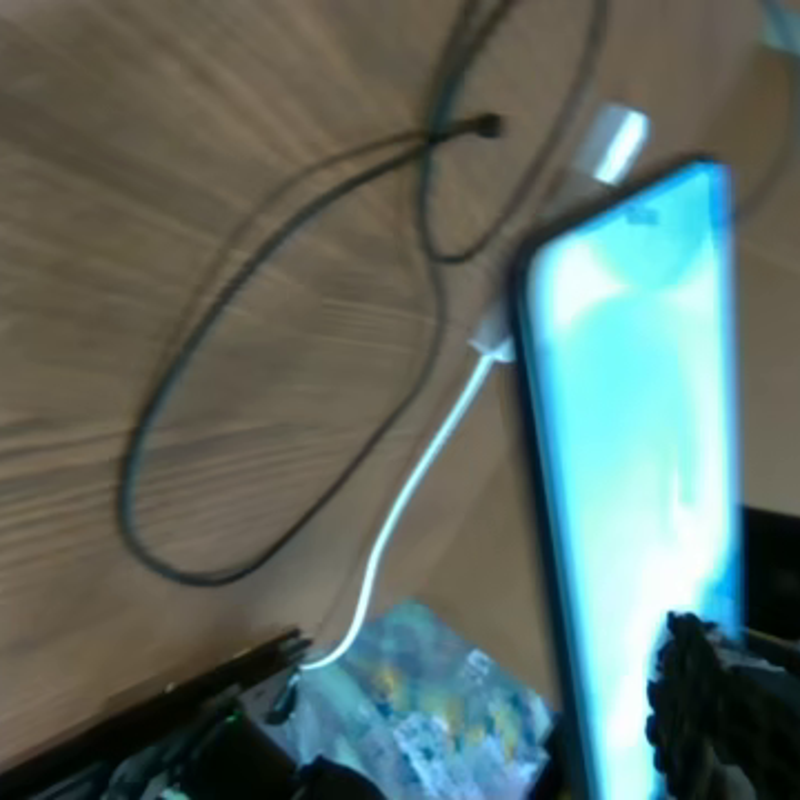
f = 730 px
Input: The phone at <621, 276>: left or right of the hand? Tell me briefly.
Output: Right, no doubt.
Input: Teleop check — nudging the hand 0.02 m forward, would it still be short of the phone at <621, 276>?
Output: yes
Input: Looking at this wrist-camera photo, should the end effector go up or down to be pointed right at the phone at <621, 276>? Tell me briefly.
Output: The gripper should go up.
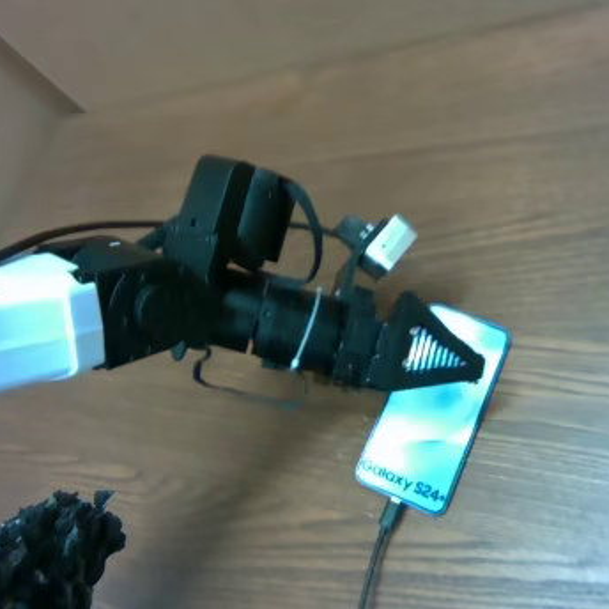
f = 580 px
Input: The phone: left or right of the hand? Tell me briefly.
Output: Right, no doubt.
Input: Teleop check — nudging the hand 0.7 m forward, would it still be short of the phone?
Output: no
